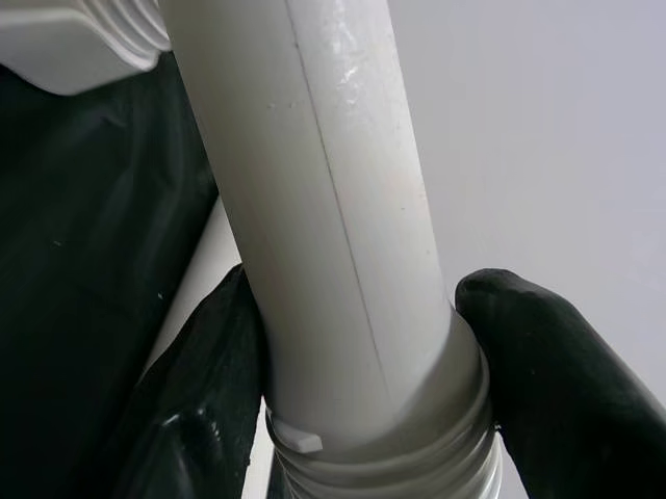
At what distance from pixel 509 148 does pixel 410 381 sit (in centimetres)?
38.0

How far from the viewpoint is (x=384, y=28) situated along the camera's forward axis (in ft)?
0.221

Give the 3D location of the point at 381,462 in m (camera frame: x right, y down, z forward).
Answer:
(0.008, 0.036, 0.070)

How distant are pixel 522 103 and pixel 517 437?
37.8 cm

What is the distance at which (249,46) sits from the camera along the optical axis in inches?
2.39

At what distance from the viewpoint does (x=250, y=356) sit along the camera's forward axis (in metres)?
0.072

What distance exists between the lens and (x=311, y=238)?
6.7 cm

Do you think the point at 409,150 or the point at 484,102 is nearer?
the point at 409,150

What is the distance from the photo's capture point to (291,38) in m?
0.060

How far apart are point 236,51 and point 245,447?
6.3cm

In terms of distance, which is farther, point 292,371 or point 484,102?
point 484,102

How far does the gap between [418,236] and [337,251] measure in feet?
0.049

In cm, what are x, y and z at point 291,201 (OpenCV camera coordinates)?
(-0.7, -0.7, 6.6)

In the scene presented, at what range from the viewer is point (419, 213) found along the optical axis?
0.239 feet

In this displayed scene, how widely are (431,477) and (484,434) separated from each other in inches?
0.48

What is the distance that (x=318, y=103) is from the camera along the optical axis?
2.48 inches

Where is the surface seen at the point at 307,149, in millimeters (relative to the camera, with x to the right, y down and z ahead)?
(-4, -14, 64)

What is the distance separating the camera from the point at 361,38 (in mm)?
63

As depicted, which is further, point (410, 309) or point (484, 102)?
point (484, 102)

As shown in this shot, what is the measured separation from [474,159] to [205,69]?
380 millimetres

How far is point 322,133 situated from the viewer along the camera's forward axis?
0.064 meters
